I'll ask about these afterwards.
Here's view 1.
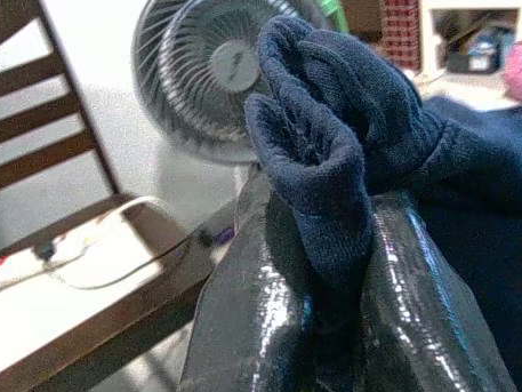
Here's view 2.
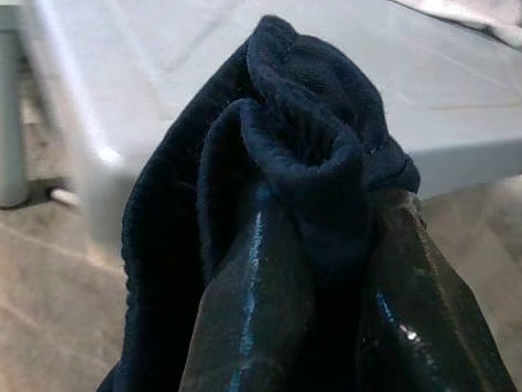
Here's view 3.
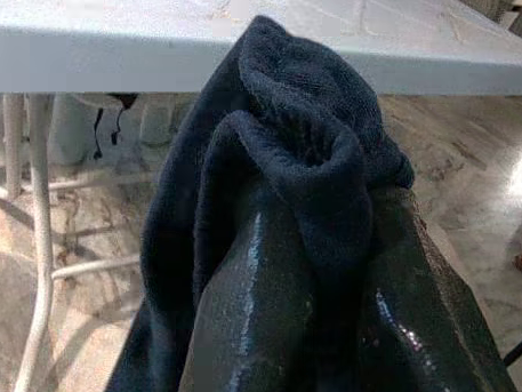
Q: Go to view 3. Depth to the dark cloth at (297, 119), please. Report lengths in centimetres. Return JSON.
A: {"result_cm": 7.2}
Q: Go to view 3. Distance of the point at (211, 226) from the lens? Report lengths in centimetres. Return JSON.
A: {"result_cm": 8.7}
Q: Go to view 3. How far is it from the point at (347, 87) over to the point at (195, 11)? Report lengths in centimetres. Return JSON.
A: {"result_cm": 29.8}
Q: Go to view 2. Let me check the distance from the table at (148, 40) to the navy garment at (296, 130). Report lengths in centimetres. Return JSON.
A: {"result_cm": 18.5}
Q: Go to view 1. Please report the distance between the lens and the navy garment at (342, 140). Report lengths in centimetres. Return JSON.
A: {"result_cm": 6.2}
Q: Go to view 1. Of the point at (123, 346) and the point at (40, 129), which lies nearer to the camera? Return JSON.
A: {"result": "point at (123, 346)"}
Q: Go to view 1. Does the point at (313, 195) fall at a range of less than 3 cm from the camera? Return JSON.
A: {"result": false}
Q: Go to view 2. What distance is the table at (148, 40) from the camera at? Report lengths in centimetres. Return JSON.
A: {"result_cm": 23.4}
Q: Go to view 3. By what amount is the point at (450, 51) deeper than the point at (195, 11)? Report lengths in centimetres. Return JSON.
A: {"result_cm": 12.2}
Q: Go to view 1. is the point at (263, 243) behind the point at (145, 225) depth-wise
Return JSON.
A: {"result": false}
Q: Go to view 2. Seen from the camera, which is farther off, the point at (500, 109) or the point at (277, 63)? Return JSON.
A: {"result": "point at (500, 109)"}
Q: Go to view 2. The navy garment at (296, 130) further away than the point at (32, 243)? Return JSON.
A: {"result": false}
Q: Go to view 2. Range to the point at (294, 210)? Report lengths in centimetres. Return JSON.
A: {"result_cm": 6.6}
